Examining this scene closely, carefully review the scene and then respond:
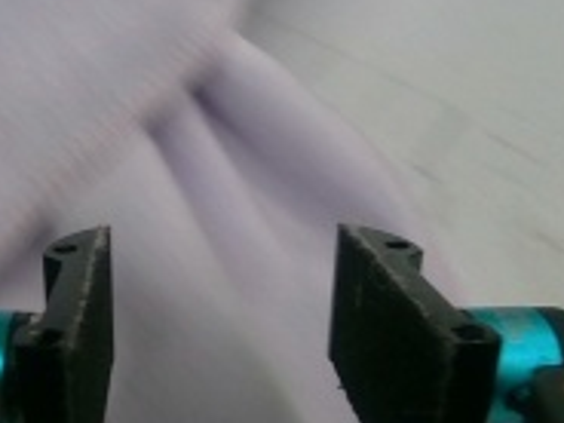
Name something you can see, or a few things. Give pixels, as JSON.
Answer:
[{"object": "towel", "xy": [13, 121]}]

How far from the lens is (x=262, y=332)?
130 millimetres

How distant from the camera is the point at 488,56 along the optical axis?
0.205 metres

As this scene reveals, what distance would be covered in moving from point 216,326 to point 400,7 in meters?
0.130

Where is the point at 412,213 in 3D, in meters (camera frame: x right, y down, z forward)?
(0.030, 0.001, 0.166)

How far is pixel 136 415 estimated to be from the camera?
12.3 centimetres

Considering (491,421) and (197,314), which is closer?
(491,421)

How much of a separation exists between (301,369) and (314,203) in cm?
4.4

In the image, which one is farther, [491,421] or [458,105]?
[458,105]

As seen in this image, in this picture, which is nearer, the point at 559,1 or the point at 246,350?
the point at 246,350

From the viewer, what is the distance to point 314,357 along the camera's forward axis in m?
0.132

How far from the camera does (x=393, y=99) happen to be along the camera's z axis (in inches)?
7.53

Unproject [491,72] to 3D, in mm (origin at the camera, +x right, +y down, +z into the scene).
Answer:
(56, -38, 201)

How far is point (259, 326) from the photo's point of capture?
0.427ft

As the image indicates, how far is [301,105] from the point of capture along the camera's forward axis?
0.571ft

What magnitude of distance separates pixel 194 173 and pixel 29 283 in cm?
5.0

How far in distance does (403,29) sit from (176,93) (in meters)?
0.076

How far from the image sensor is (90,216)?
0.457 feet
